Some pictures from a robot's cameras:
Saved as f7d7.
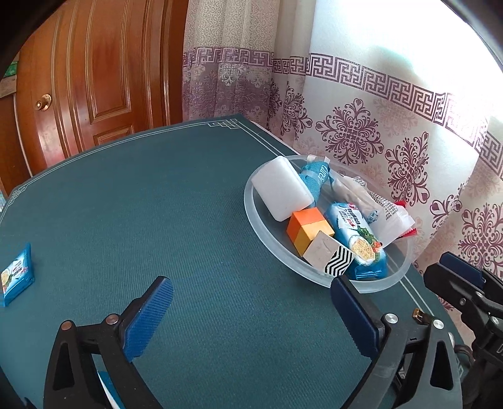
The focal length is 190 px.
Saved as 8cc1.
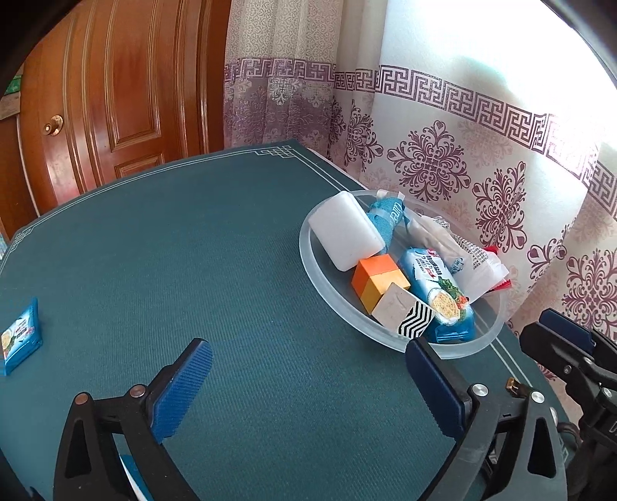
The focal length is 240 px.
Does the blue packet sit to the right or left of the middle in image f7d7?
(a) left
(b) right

b

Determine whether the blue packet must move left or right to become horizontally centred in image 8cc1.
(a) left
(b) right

a

